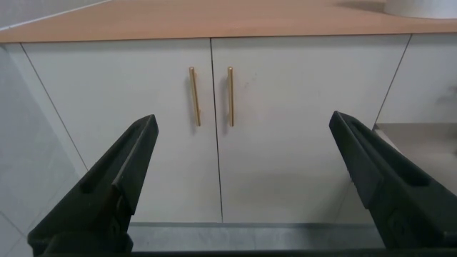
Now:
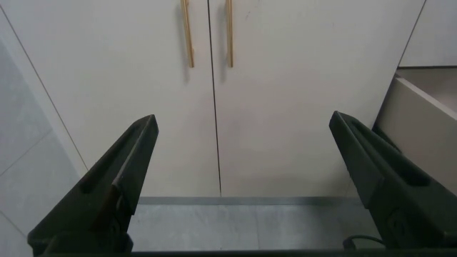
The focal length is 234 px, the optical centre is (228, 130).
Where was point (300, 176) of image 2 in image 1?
[293, 205]
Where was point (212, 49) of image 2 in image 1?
[216, 109]
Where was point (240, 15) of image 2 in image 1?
[240, 85]
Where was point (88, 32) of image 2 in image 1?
[109, 96]
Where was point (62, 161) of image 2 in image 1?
hidden
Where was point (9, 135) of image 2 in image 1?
[41, 181]
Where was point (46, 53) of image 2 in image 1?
[73, 111]
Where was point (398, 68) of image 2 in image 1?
[377, 123]
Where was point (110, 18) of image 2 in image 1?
[129, 86]
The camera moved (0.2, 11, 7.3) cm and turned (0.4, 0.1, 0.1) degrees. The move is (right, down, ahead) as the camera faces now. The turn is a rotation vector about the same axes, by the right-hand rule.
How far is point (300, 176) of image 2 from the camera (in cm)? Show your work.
Same point in image 1: (293, 205)
Lens distortion: small
With the camera's turn undone = (293, 205) rotated by (-0.4, -0.1, -0.1) degrees = (293, 207)
Parallax in y = 207 - 176 = 31 px
Pixels from centre = 207 - 130 = 77 px
Depth = (focal length · move down - pixels from centre · move ahead) / parallax = (234 · 11 - 77 · 7.3) / 31 = (2574 - 562.1) / 31 = 2011.9 / 31 = 64.9 cm
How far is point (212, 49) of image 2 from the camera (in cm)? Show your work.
Same point in image 1: (216, 109)
Lens distortion: small
With the camera's turn undone = (216, 109) rotated by (-0.4, -0.1, -0.1) degrees = (216, 111)
Parallax in y = 111 - 49 = 62 px
Pixels from centre = 111 - 130 = -19 px
Depth = (focal length · move down - pixels from centre · move ahead) / parallax = (234 · 11 - (-19) · 7.3) / 62 = (2574 - (-138.7)) / 62 = 2712.7 / 62 = 43.8 cm
